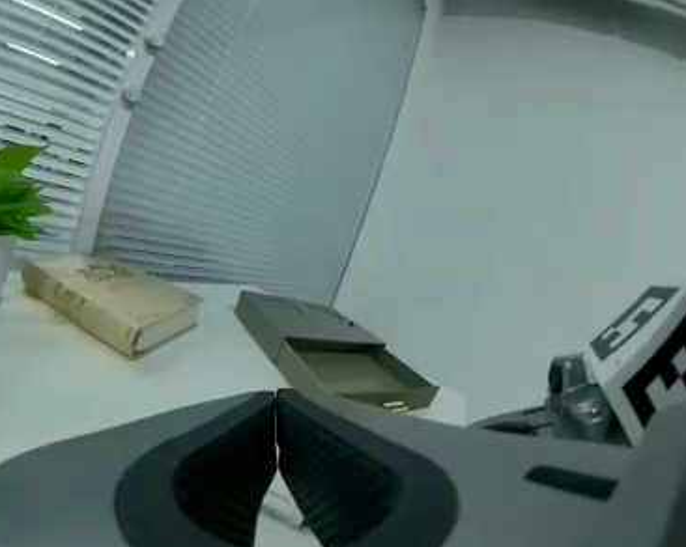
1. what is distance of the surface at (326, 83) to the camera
Roughly 76.9 cm.
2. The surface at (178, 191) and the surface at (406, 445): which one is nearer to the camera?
The surface at (406, 445).
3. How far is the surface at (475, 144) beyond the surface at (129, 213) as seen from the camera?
Roughly 82.9 cm.
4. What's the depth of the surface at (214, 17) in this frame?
Roughly 39.9 cm.
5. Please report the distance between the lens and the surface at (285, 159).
Roughly 73.8 cm.
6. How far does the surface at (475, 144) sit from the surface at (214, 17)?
Roughly 121.8 cm.
